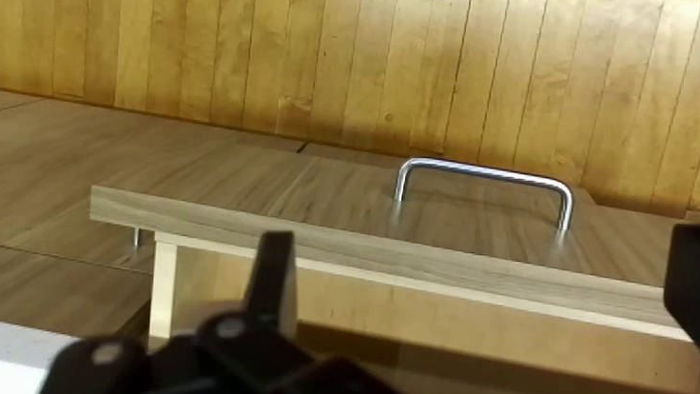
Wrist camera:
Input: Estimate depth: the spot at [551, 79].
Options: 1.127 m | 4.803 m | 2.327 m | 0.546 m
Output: 1.127 m
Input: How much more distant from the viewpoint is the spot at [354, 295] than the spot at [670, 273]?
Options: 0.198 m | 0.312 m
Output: 0.312 m
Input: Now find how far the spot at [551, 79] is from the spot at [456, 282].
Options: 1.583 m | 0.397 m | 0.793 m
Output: 0.793 m
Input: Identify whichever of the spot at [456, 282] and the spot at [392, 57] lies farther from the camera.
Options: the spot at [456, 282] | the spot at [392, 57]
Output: the spot at [392, 57]
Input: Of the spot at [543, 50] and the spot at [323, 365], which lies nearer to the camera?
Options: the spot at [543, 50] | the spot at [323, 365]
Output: the spot at [323, 365]
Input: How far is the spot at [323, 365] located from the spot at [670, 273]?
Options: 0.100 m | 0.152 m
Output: 0.100 m
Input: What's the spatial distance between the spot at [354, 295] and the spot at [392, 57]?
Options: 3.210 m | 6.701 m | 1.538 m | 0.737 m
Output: 0.737 m
